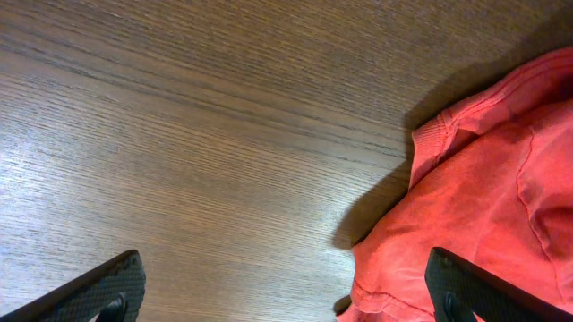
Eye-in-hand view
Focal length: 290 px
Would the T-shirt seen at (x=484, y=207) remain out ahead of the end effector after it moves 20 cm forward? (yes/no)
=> No
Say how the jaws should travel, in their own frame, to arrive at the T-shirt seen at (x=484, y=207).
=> Right: 12.2 cm, down: 3.1 cm, forward: 7.7 cm
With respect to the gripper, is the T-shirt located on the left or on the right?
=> Right
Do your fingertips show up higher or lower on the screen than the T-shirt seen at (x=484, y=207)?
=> Lower
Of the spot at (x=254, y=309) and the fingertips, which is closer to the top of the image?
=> The fingertips
